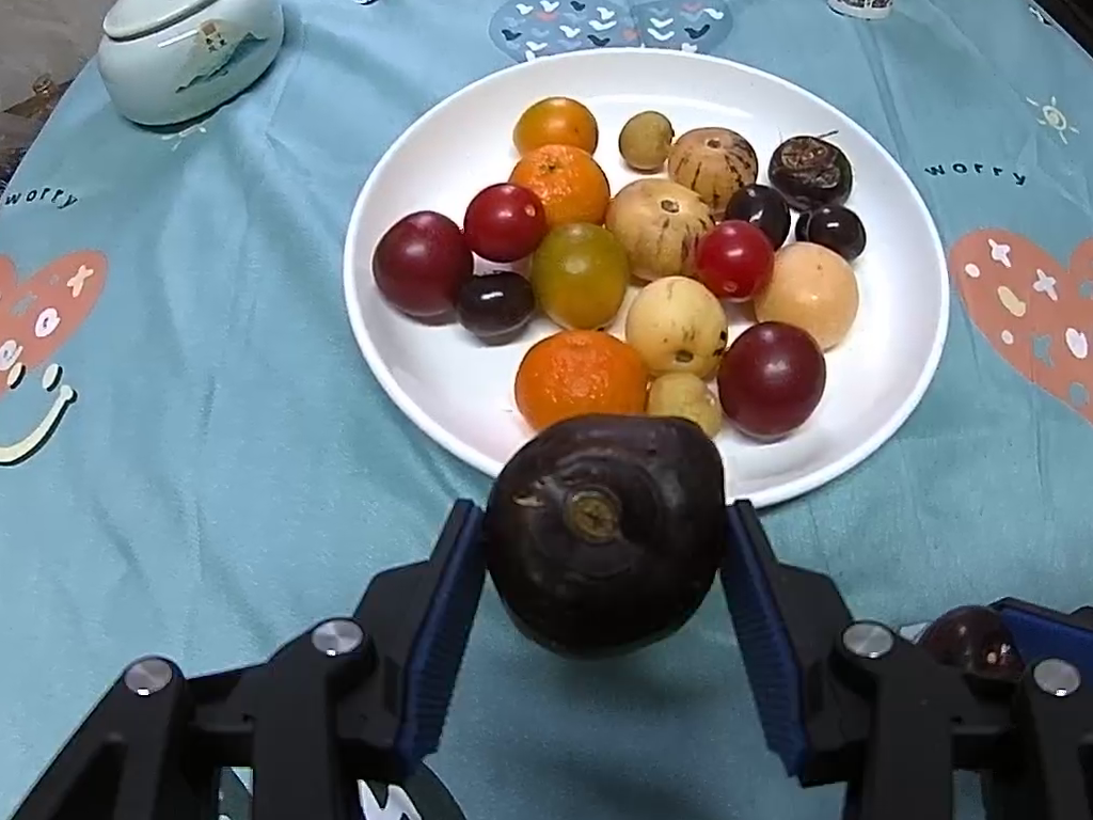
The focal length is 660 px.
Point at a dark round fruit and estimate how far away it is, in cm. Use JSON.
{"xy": [602, 529], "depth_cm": 11.1}
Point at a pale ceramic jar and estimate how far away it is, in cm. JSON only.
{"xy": [193, 32], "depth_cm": 30.7}
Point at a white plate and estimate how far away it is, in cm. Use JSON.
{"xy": [448, 379], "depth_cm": 24.7}
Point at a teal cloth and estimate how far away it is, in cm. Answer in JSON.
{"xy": [228, 476], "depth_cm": 22.4}
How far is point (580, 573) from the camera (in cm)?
10.8
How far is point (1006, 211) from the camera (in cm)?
31.8
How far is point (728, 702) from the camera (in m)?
0.19
